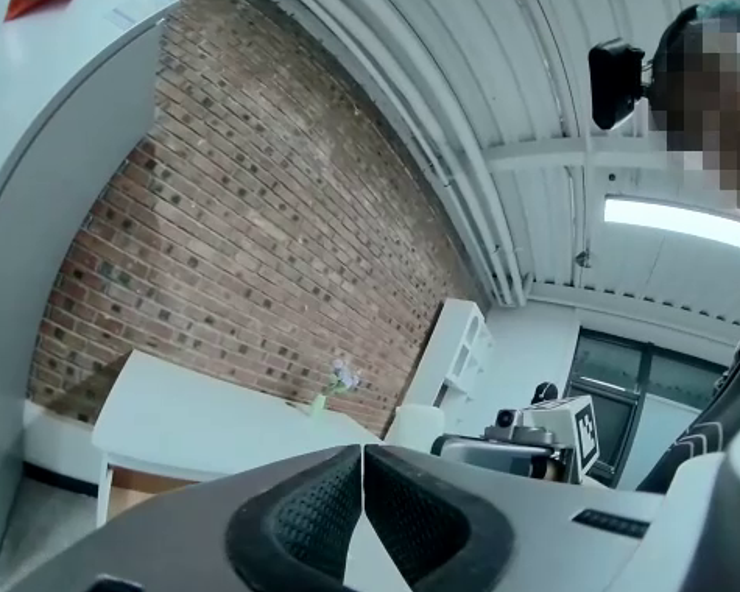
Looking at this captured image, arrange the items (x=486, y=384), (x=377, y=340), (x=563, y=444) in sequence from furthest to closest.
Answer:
(x=486, y=384), (x=377, y=340), (x=563, y=444)

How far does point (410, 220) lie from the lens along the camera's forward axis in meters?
1.83

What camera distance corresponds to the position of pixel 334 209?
1.34 metres

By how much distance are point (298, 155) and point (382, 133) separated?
0.73 metres

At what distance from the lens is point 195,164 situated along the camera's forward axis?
2.709 feet

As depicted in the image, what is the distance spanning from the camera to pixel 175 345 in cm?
81.9

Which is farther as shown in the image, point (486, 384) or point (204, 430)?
point (486, 384)

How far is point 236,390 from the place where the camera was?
0.95 metres

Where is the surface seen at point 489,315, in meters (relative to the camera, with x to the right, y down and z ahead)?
(1.735, 0.247, 3.197)

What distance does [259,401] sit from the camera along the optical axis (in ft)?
3.21

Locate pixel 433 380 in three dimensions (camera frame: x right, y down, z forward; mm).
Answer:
(540, 699, 1838)

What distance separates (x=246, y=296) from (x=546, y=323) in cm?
340.6

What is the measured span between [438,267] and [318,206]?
1307mm

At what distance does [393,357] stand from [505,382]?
1760 millimetres

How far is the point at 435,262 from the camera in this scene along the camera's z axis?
6.996 ft

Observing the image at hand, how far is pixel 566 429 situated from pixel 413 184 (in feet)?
6.44

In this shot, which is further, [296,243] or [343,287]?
[343,287]

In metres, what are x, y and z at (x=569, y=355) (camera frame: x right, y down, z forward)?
(2.489, 0.659, 2.361)

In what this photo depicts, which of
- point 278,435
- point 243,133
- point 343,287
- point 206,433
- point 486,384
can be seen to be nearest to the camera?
point 206,433

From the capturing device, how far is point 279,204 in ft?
3.68

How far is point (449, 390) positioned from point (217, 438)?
95.47 inches

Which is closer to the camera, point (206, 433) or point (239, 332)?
point (206, 433)

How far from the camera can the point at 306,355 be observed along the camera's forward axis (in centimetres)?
129.1
